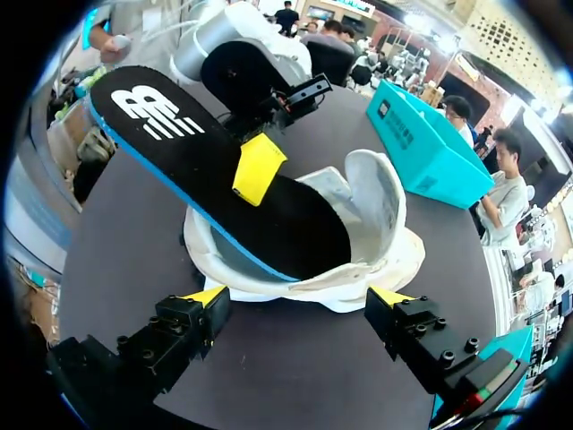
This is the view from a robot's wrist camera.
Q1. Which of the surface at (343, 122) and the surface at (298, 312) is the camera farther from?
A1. surface at (343, 122)

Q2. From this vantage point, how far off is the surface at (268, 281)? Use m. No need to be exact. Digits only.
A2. 0.13

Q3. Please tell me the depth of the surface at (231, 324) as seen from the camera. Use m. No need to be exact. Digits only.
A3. 0.17

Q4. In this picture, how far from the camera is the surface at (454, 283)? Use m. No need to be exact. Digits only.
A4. 0.27

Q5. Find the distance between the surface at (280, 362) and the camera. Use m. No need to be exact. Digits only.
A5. 0.16

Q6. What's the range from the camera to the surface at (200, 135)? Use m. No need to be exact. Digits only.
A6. 0.09

